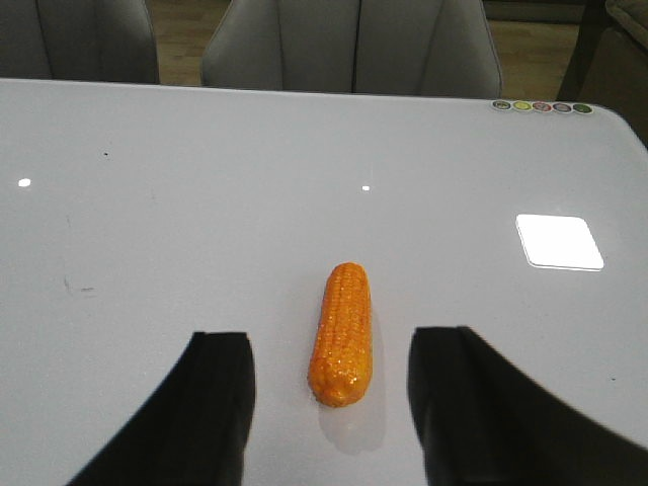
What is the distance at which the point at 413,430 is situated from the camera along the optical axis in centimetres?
36.1

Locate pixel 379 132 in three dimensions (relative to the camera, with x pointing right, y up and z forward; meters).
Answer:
(0.077, 0.132, 0.663)

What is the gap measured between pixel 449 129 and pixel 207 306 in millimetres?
413

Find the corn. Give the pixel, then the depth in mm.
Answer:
(343, 332), 368 mm

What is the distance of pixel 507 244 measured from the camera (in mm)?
507

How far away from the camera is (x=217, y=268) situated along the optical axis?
1.549 ft

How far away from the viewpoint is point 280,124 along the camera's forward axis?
67.3cm

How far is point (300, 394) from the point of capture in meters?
0.379

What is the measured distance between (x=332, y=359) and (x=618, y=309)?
10.86 inches

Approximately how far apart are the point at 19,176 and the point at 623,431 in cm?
63.3

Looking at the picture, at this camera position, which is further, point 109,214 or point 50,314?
point 109,214

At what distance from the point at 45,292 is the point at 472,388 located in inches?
17.51

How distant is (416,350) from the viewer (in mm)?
106

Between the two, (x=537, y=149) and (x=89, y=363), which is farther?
(x=537, y=149)

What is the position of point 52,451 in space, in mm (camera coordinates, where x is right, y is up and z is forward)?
(-183, -150, 342)

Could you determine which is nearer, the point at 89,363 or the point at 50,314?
the point at 89,363

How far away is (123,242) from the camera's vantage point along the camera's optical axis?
0.496 meters

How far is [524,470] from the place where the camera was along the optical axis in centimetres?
7.3
